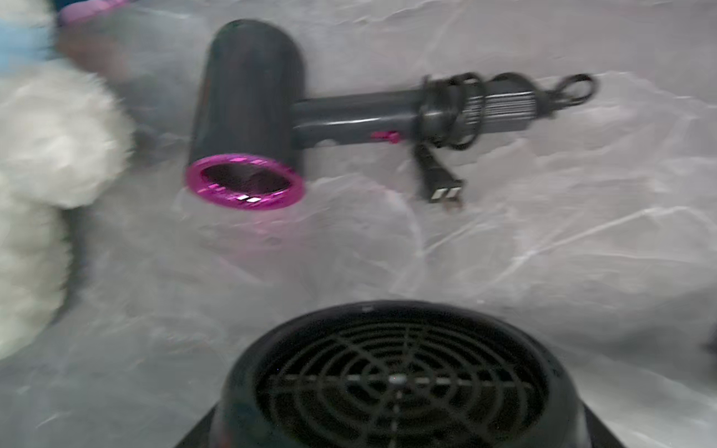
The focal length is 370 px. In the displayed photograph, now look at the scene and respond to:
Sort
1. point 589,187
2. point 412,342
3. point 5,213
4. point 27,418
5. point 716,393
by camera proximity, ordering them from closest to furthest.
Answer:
point 412,342 < point 716,393 < point 589,187 < point 5,213 < point 27,418

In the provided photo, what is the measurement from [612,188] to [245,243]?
264mm

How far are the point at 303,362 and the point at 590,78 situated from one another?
0.28m

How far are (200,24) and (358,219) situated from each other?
0.888ft

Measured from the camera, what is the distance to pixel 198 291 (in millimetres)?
293

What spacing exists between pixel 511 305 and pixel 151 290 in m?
0.26

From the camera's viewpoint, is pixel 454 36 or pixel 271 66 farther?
pixel 454 36

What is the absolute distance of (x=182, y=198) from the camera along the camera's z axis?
0.32 metres

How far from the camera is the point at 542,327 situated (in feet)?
0.72

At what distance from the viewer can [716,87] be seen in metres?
0.23

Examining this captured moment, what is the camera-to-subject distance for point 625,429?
194 millimetres

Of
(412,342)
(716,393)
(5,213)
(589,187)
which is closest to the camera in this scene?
(412,342)

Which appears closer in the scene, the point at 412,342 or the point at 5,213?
the point at 412,342

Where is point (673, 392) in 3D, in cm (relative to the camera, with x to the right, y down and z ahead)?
(17.4, 8.7, 19.1)

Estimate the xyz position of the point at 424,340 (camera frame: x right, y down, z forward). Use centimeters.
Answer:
(1.6, 2.5, 8.7)

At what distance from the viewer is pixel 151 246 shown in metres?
0.32

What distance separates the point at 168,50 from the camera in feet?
1.27

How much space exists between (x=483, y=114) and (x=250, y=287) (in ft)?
0.65

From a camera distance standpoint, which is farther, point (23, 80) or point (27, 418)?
point (27, 418)

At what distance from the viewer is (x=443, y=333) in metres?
0.09

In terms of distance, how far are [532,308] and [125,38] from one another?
46.0 cm

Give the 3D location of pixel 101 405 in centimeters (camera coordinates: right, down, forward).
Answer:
(-17.0, 11.3, 28.7)

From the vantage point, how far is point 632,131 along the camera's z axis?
0.23 m
